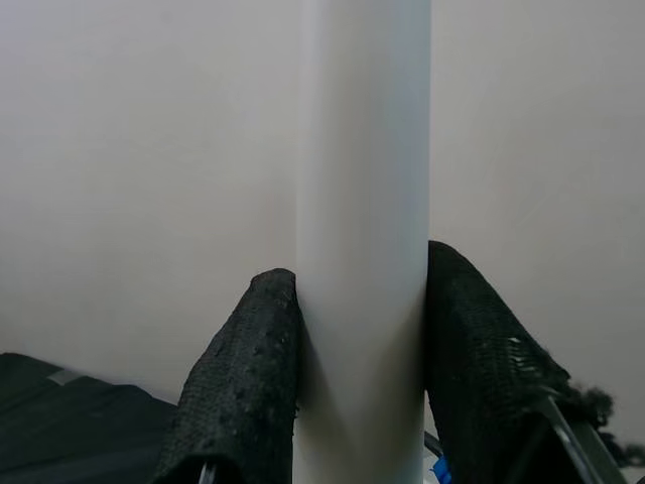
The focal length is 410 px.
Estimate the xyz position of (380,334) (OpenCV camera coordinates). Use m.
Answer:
(0.010, 0.017, 0.076)

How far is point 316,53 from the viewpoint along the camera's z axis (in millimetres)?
75

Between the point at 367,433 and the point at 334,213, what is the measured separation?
42 millimetres

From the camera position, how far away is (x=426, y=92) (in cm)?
7.7

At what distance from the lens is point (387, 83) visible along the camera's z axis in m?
0.072

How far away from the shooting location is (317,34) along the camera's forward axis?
7.5 cm

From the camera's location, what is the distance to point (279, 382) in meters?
0.060

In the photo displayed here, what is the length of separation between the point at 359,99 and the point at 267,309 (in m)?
0.040

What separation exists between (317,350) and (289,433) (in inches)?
0.72

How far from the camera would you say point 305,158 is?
8.0 centimetres

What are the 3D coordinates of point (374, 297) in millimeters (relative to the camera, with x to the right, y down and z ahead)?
(9, 10, 74)

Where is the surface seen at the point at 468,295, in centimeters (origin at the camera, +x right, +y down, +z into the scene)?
(2.5, 0.9, 7.1)

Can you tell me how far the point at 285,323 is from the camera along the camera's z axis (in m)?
0.071

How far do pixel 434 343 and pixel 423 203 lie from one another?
0.027m

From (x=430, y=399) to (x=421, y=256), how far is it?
2.8cm

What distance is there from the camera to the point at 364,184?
7.3 cm

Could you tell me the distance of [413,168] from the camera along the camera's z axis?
0.075 m

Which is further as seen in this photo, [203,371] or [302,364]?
[302,364]
